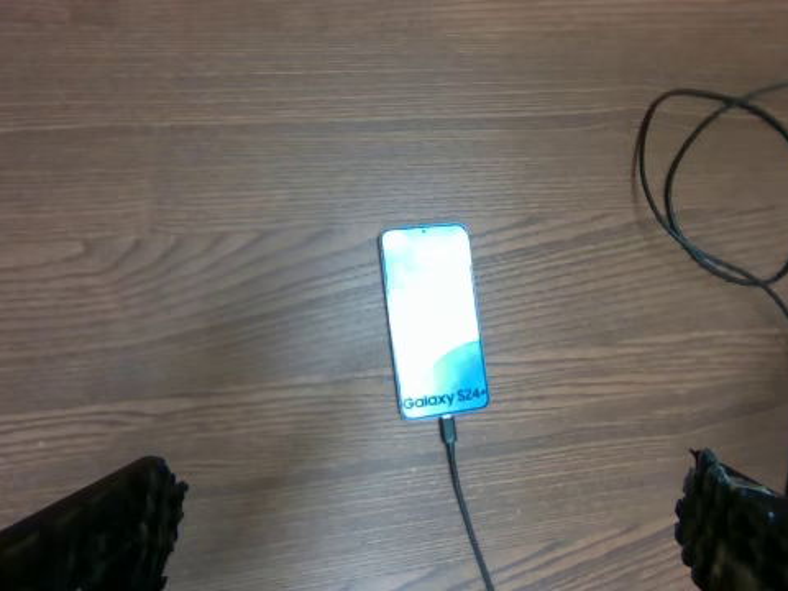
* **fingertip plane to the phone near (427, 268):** 13.4 in
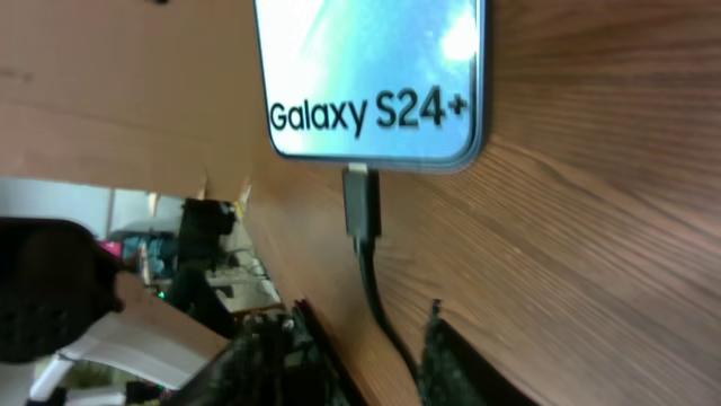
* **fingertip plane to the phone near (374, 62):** 0.9 in
